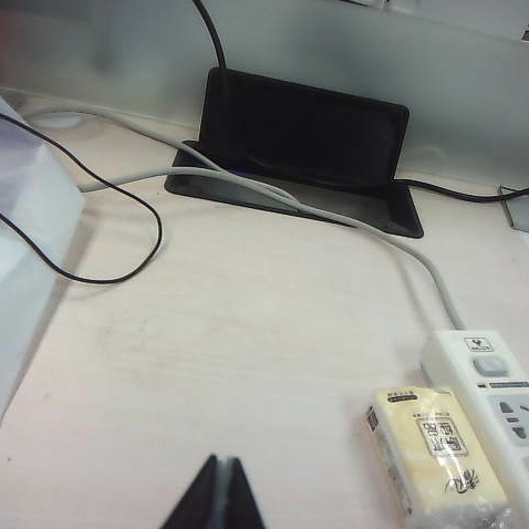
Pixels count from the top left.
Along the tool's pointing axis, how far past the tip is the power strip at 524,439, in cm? 14.3
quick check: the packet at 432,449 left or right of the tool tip right
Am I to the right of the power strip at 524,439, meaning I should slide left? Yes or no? no
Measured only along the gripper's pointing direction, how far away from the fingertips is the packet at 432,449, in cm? 13.2
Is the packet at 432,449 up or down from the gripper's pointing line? down
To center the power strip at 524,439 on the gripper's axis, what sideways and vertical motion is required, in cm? right by 15.3 and down by 15.0
